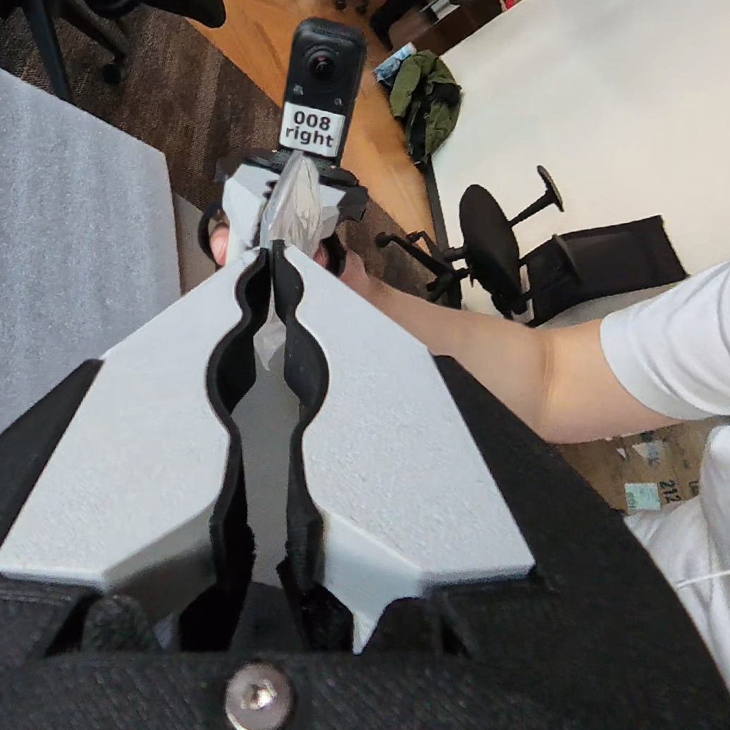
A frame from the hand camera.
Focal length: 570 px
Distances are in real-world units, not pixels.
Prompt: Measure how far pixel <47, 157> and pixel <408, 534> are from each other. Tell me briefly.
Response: They're about 0.378 m apart.

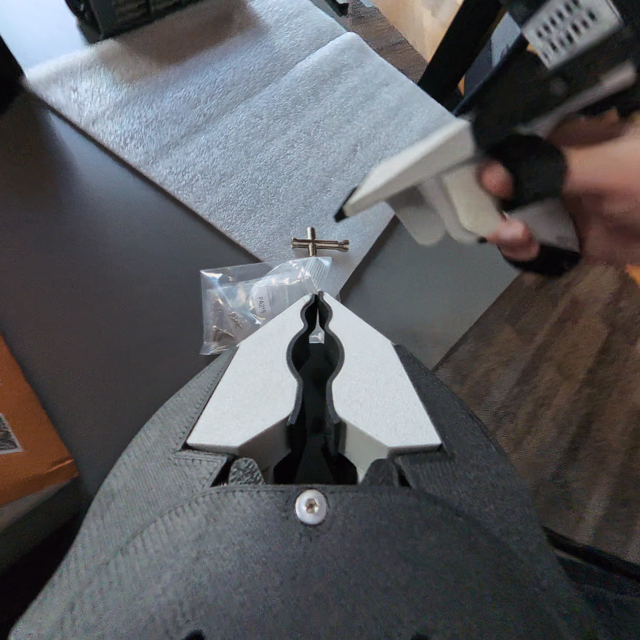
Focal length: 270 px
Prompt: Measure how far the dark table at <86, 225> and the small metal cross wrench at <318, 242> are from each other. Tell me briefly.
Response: They're about 0.158 m apart.

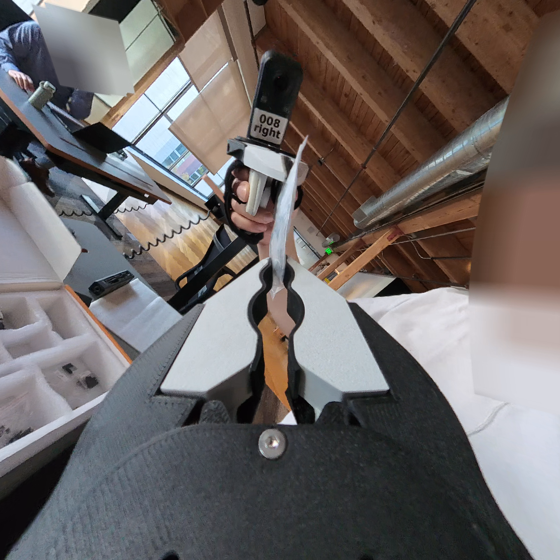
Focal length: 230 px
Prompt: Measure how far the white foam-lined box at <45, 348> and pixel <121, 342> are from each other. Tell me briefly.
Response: They're about 0.210 m apart.

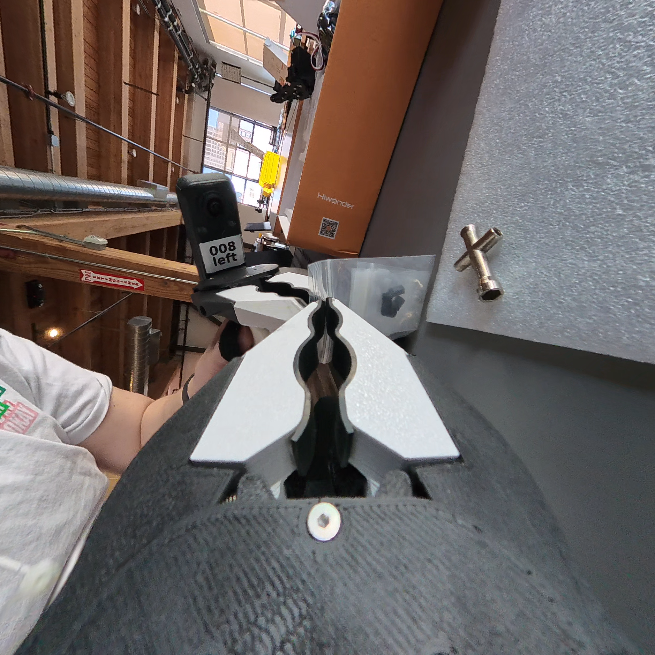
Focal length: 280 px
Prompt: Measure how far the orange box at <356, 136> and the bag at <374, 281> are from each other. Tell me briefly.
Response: They're about 0.193 m apart.

